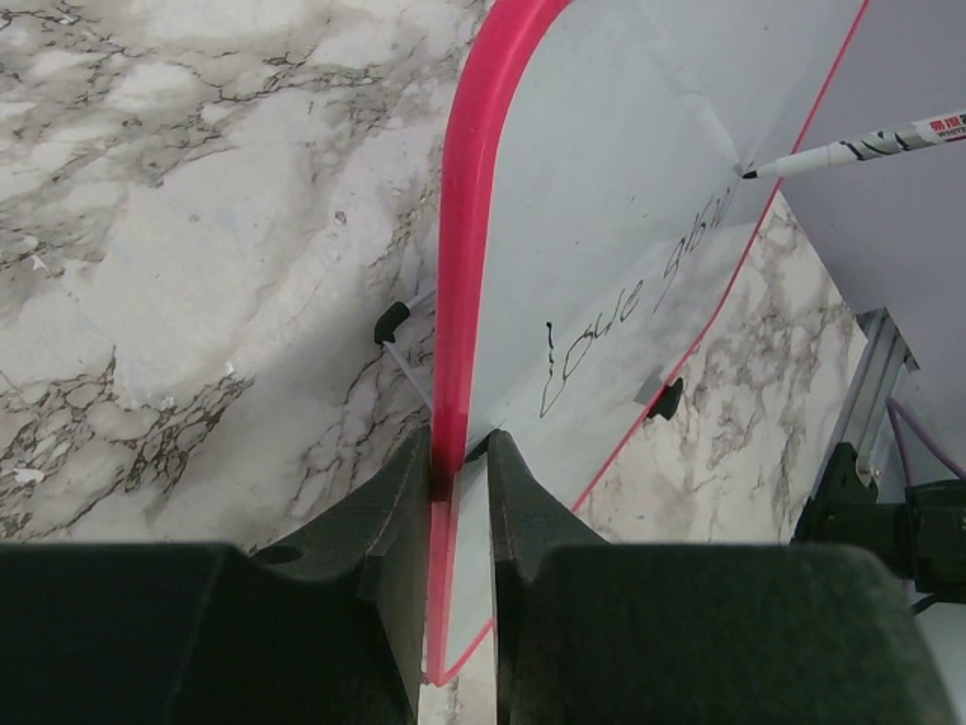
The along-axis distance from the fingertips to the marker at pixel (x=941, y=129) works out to 12.0 centimetres.
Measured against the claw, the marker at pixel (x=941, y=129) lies right.
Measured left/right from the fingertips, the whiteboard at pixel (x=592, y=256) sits 3.2 centimetres to the right.
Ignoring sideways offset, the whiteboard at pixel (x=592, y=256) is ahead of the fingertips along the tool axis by 3.2 centimetres.
